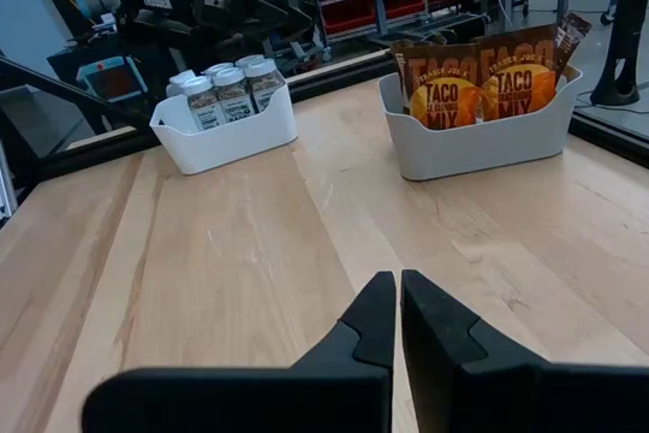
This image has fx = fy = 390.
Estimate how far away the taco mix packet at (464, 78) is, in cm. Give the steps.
Real size ≈ 16.1 cm
Endpoints: (401, 88), (565, 63)
Size in the image = √((565 − 401)² + (88 − 63)²) = 166 px
Depth = focal length × real size / size in the image = 390 × 16.1 / 166 = 37.8 cm
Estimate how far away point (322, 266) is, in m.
0.345
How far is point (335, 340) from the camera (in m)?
0.066
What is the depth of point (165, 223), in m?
0.463
